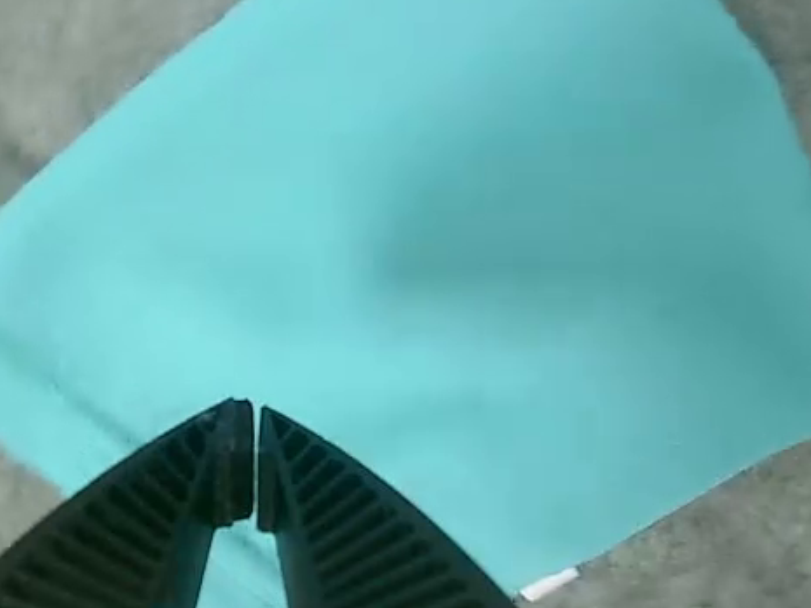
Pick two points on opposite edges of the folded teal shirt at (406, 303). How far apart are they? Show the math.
Real size ≈ 16.2 cm
Edges: (195, 40), (604, 550)
Apparent size = √((604 − 195)² + (550 − 40)²) = 654 px
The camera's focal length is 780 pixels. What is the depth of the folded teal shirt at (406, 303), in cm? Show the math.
Distance = focal length × real size ÷ apparent size = 780 × 16.2 ÷ 654 = 19.3 cm
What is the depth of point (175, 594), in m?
0.098
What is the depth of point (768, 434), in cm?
19.5
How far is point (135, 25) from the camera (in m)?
0.166
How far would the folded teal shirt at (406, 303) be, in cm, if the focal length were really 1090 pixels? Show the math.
Distance = focal length × real size ÷ apparent size = 1090 × 16.2 ÷ 654 = 27.0 cm
